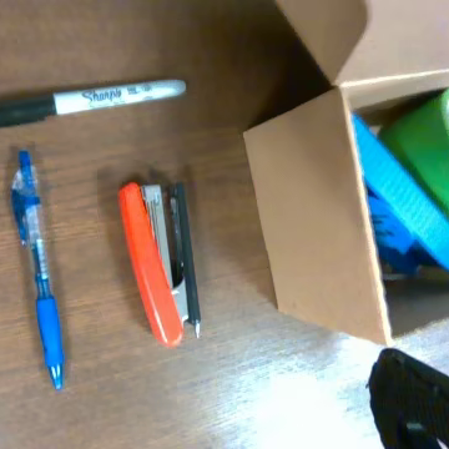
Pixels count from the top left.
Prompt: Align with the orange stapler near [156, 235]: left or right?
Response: It's left for the orange stapler near [156, 235].

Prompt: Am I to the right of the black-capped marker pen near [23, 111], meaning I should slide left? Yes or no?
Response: Yes

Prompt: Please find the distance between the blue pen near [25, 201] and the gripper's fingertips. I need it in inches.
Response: Close to 6.9 in.

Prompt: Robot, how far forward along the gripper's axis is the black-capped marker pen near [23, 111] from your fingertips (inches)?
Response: 6.8 in forward.

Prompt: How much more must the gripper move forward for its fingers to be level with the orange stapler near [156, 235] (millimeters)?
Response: Roughly 156 mm.

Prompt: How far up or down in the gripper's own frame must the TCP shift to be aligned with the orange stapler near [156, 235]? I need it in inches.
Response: Move 1.8 in down.

